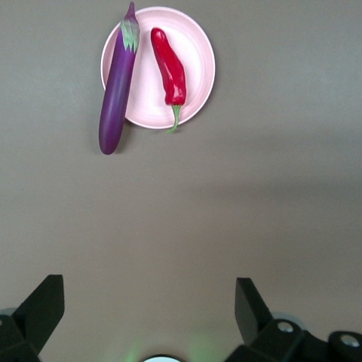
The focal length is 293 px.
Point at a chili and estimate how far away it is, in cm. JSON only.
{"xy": [169, 64], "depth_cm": 48.7}
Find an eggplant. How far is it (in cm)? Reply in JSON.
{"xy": [116, 90], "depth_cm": 47.5}
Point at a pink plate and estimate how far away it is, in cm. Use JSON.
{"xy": [197, 75], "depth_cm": 52.2}
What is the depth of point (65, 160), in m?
0.575
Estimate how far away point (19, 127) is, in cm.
56.2
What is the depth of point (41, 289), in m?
0.132
